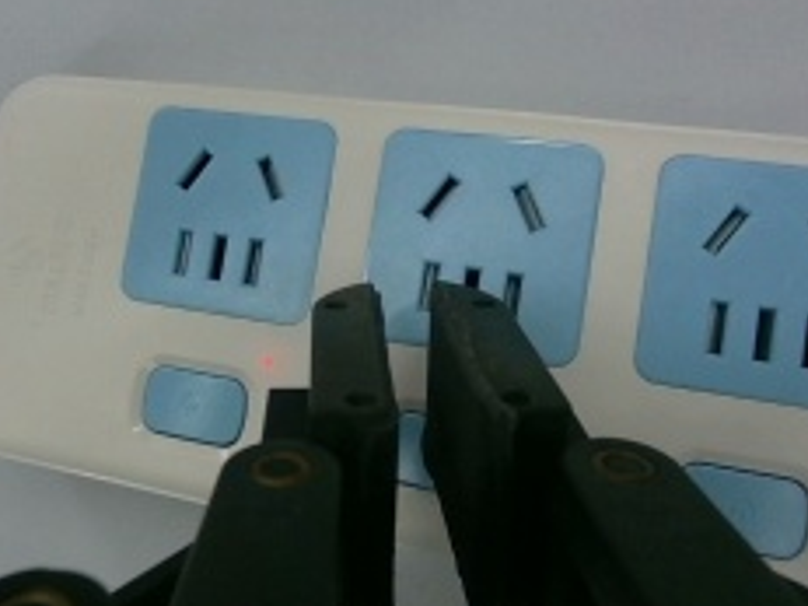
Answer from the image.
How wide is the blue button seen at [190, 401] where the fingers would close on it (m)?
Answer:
0.011
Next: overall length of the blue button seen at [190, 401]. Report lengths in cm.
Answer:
1.8
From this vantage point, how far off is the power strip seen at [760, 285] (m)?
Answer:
0.107
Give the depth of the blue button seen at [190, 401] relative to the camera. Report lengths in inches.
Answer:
4.9
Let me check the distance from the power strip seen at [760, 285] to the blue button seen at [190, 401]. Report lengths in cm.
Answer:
8.8
